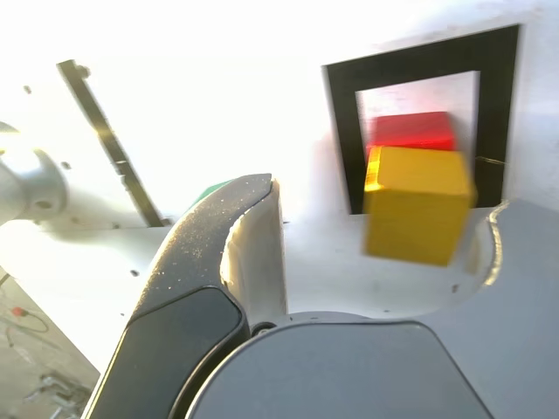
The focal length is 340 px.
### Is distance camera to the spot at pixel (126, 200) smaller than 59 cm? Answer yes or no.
Yes

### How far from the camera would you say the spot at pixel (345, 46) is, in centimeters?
Approx. 18.8 cm

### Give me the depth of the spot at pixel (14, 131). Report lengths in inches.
Approx. 11.6 in

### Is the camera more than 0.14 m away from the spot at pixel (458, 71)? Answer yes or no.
Yes

